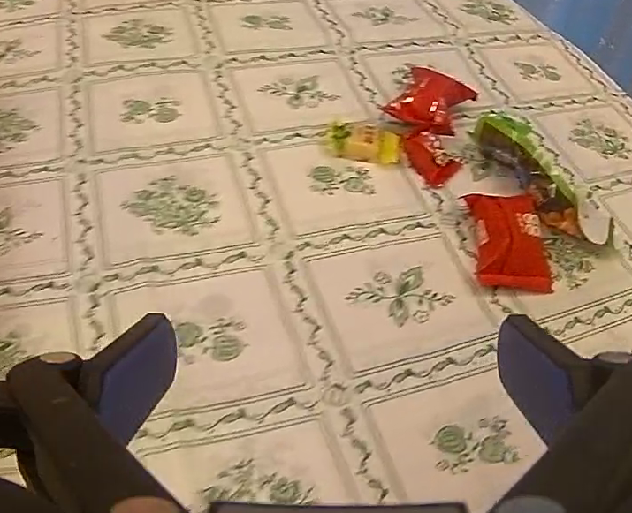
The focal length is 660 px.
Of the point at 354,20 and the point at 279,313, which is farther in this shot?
the point at 354,20

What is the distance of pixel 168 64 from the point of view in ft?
1.430

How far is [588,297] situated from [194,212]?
22.2cm

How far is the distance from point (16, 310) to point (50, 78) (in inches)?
7.48

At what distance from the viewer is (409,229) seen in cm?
36.7

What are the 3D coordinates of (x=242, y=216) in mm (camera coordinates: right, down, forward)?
(-40, -21, 358)

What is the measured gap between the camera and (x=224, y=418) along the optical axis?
28.1 cm

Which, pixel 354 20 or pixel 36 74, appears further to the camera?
pixel 354 20

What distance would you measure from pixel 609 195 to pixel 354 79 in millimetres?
195

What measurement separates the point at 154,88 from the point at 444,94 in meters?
0.192

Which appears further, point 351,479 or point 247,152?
point 247,152

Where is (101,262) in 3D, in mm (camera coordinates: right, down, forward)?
(-110, 5, 327)

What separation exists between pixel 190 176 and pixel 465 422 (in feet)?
0.668

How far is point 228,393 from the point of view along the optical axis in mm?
289

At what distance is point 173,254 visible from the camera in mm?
336

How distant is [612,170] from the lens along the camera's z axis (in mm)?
422

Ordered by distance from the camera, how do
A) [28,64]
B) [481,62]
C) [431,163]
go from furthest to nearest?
[481,62] > [28,64] > [431,163]

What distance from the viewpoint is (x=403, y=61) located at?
0.478 m

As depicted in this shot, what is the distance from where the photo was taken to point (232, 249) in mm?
342

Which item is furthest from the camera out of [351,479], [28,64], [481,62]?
[481,62]

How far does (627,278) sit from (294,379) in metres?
0.203

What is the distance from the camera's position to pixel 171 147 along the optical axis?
388 mm

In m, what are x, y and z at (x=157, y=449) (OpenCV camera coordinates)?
(-0.066, 0.083, 0.267)
